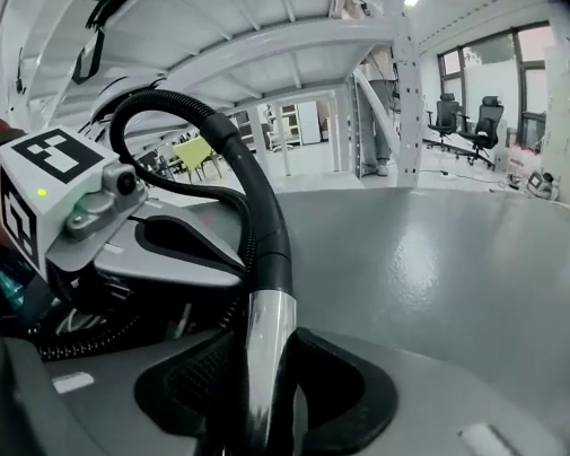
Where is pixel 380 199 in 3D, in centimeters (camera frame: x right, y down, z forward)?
(18.7, -5.8, 31.4)

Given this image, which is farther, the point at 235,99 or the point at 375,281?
the point at 235,99

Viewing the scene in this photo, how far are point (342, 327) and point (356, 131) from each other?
975 millimetres

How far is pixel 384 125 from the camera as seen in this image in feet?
1.481

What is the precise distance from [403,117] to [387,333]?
1.421 ft

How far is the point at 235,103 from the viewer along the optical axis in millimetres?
795

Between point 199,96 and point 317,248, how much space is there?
702mm

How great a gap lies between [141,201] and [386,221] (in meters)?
0.311

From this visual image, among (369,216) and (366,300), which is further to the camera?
(369,216)

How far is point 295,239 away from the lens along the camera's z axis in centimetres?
24.3

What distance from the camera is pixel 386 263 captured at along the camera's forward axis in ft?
0.594

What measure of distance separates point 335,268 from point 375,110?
0.579 m

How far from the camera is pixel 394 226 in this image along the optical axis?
236 millimetres

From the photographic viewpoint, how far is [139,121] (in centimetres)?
41.8

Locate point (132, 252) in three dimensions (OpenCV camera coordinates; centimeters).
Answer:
(-9.6, 1.4, 8.3)

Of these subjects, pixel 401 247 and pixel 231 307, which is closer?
pixel 231 307

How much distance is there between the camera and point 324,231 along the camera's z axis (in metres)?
0.249

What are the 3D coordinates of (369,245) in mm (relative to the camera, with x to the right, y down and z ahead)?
(110, 21, 211)

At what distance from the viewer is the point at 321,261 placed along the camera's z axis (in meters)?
0.200

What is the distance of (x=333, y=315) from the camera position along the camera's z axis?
140 mm

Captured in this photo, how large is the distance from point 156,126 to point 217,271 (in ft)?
3.144

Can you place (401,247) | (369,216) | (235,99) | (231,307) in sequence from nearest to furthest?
(231,307) < (401,247) < (369,216) < (235,99)

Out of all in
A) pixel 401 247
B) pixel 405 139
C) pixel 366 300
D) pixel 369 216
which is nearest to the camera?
pixel 366 300
